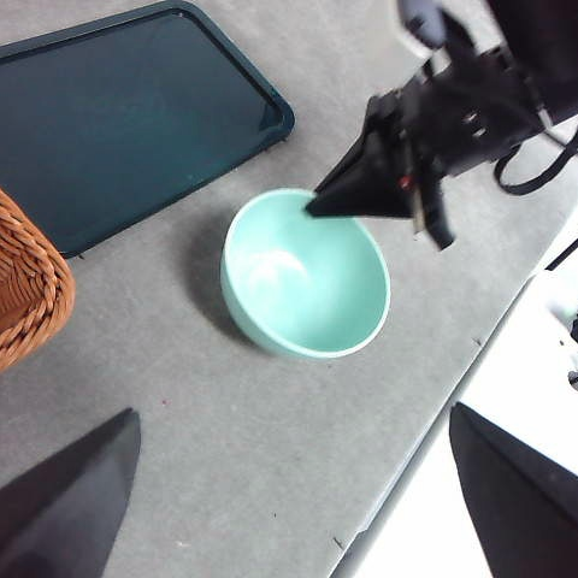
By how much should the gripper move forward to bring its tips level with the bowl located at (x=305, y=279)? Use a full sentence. Only counting the approach direction, the bowl located at (x=305, y=279) is forward of the fingertip plane by 29.0 centimeters.
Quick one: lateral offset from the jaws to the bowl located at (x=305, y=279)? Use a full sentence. The arm's lateral step to align the jaws with the bowl located at (x=305, y=279) is 0.5 centimeters to the right.
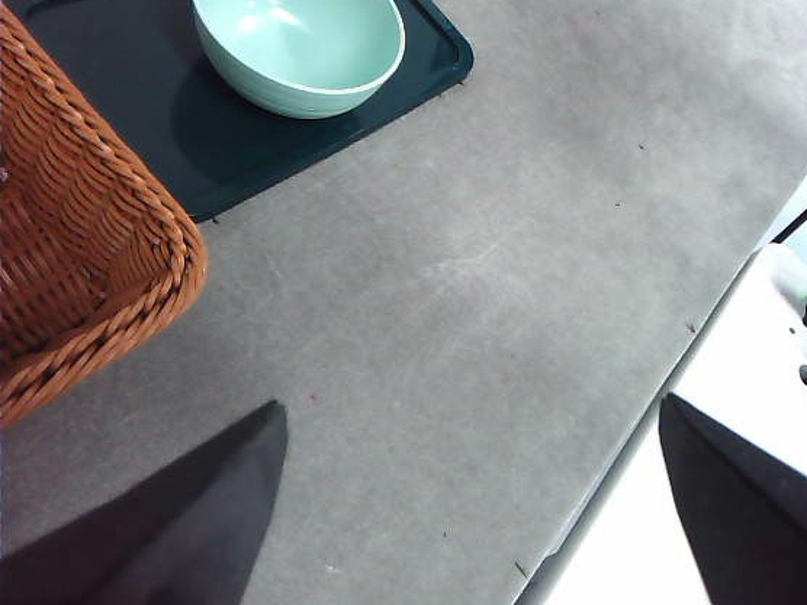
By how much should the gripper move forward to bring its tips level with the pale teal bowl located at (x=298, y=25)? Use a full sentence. Only counting the approach direction, the pale teal bowl located at (x=298, y=25) is forward of the fingertip plane by 36.3 centimeters.
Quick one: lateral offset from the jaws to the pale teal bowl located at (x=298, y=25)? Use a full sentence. The arm's lateral step to align the jaws with the pale teal bowl located at (x=298, y=25) is 11.9 centimeters to the left.
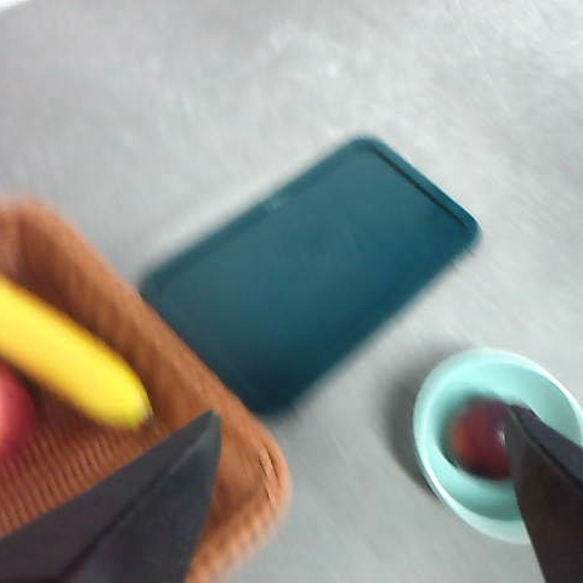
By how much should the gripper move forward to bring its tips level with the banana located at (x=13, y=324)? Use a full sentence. Only counting the approach direction, the banana located at (x=13, y=324) is forward of the fingertip plane by 21.5 centimeters.
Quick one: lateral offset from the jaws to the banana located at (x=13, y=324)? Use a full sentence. The arm's lateral step to align the jaws with the banana located at (x=13, y=324) is 22.2 centimeters to the left.
